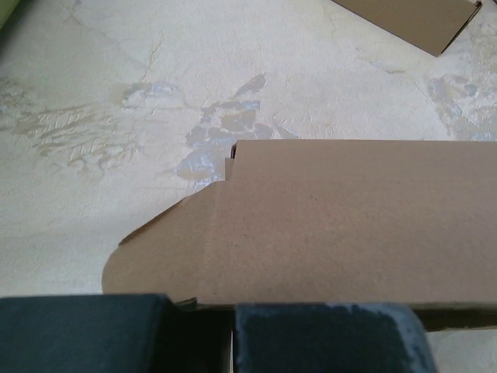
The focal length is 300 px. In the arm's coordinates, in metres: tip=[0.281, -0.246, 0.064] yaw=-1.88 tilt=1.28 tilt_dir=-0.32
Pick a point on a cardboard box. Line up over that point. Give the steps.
Cardboard box: pixel (429, 23)
Spot straight below the gripper: (236, 261)
Offset right in the picture ≈ 0.169 m
Offset up in the picture ≈ 0.209 m
Picture right, in the arm's axes = (cos(yaw), sin(yaw)) = (cos(-1.88), sin(-1.88)) = (-0.304, -0.953)
Picture up, in the arm's axes = (-sin(yaw), cos(yaw)) = (0.953, -0.304)
Move = offset right * picture right + offset up * picture up = 0.169 * (-0.304, -0.953) + 0.209 * (0.953, -0.304) = (0.148, -0.225) m
New position = tip + move = (0.281, -0.246) + (0.148, -0.225) = (0.429, -0.471) m
Length of the move = sqrt(0.148^2 + (-0.225)^2) = 0.269 m
Lined up before the move (within 0.02 m)? 0.269 >= 0.02, so no
